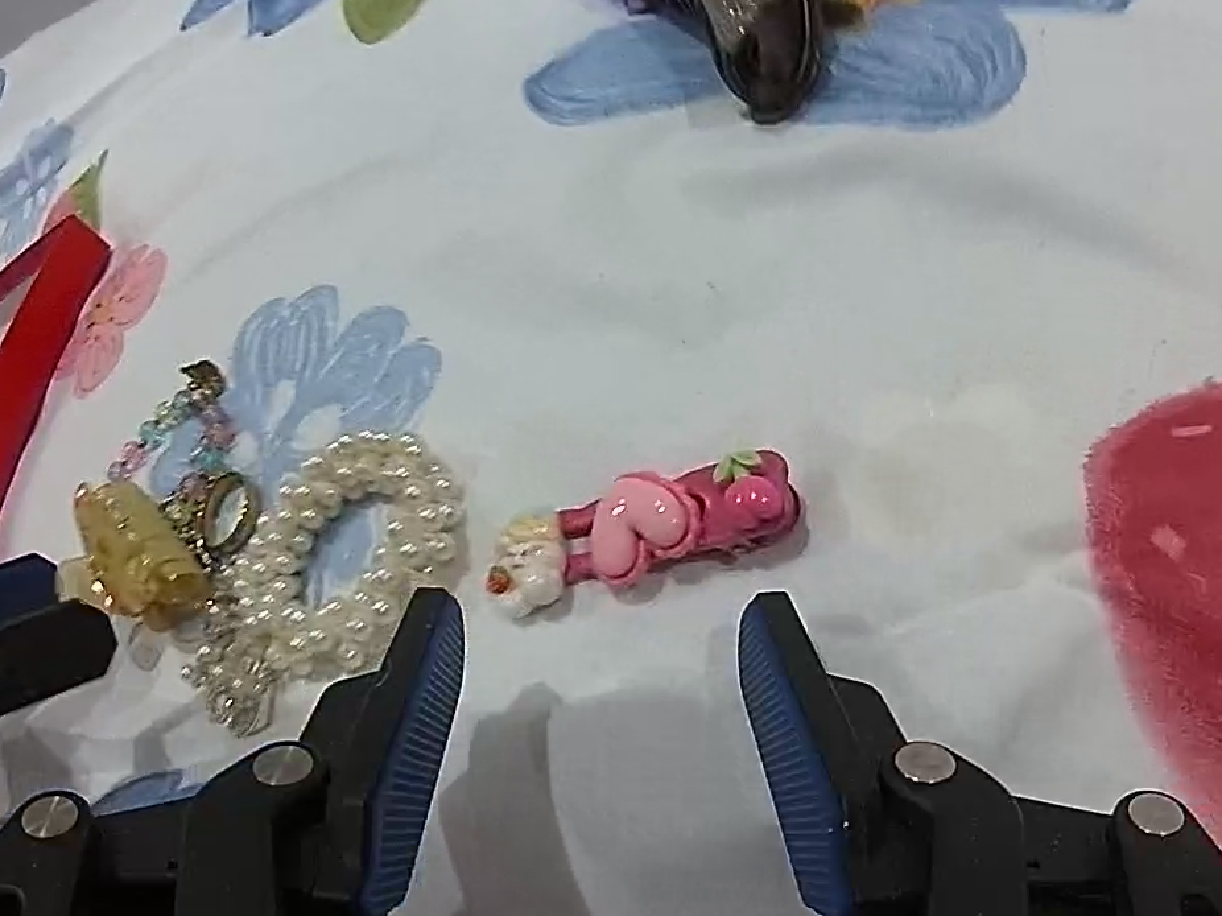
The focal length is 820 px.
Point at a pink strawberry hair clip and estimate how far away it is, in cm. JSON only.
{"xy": [740, 504], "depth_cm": 13.2}
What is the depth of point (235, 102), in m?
0.34
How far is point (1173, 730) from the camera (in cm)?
8.8
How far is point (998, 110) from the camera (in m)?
0.16
